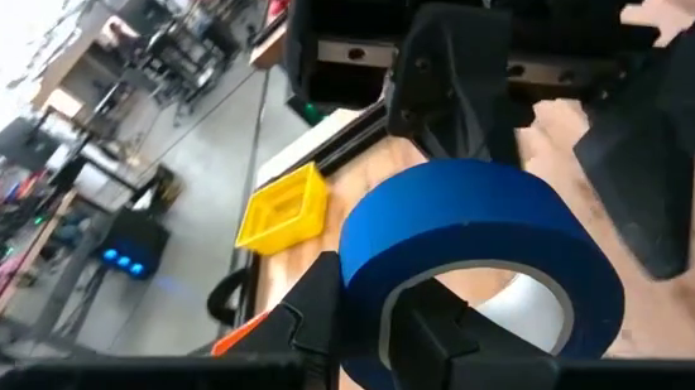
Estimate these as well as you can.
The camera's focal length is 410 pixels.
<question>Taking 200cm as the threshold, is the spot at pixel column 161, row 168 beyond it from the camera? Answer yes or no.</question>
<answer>yes</answer>
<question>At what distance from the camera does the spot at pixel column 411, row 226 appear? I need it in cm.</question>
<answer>8.1cm</answer>
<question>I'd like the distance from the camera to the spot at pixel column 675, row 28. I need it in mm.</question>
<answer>429mm</answer>
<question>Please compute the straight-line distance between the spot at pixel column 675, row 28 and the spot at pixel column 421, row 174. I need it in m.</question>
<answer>0.489m</answer>
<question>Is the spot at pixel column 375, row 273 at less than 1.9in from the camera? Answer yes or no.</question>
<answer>no</answer>
